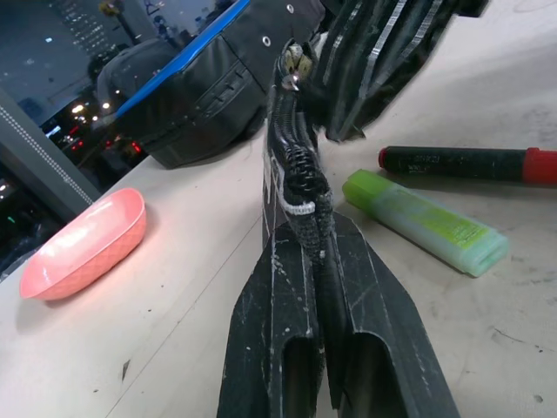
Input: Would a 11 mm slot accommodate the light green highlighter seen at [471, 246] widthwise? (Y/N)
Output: N.
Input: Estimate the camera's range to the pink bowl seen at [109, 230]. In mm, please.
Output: 402 mm.
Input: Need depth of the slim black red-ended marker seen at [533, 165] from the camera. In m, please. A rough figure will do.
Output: 0.18 m.
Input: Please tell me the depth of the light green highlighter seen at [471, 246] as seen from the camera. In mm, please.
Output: 158 mm.
